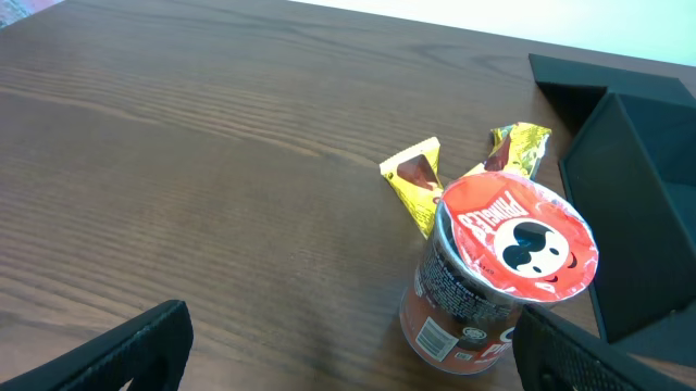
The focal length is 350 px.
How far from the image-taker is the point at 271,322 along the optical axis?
220 mm

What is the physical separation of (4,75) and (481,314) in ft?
1.721

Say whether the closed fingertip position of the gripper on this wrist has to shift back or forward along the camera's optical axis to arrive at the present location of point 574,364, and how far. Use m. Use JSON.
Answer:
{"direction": "back", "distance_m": 0.025}

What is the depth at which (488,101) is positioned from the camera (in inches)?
16.10

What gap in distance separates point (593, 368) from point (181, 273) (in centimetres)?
23.7

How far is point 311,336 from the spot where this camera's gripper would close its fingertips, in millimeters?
134

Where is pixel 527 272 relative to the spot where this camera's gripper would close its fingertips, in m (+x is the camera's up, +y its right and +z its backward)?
(0.003, 0.072, -0.046)

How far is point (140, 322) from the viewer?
7.7 centimetres

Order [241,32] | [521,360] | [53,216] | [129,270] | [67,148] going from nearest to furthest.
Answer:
[521,360] → [129,270] → [53,216] → [67,148] → [241,32]

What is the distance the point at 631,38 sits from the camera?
0.523 metres

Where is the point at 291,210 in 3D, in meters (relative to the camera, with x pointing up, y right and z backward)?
(-0.011, -0.047, -0.281)

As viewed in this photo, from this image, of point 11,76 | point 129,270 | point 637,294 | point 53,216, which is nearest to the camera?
point 637,294

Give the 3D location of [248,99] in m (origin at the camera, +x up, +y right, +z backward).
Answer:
(0.104, -0.110, -0.380)

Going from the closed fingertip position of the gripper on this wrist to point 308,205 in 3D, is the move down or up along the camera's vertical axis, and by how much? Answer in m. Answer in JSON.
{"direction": "up", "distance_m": 0.026}

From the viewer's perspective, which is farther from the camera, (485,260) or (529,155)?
(529,155)

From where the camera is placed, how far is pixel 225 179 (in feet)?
0.980

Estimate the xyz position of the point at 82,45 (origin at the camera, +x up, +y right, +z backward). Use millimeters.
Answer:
(190, -338, -439)

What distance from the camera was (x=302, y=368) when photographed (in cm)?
20.4

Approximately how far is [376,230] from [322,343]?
3.71 inches

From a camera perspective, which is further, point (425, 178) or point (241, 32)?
point (241, 32)

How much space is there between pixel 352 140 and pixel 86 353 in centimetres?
29.6

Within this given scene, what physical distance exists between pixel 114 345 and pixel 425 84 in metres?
0.418

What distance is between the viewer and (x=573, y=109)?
0.401 metres

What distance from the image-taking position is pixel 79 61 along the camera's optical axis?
1.353 ft

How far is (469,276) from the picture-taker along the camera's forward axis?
0.453ft

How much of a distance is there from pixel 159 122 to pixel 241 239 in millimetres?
174

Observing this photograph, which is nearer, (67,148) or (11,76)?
(67,148)
